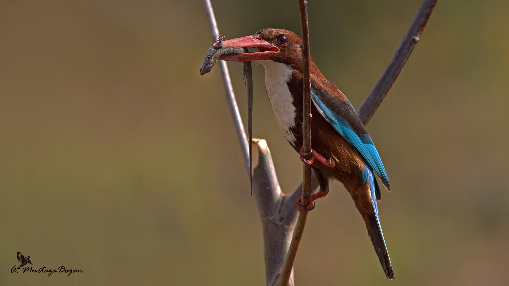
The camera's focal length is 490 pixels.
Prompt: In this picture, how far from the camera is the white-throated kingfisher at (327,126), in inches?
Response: Approximately 15.9 inches.

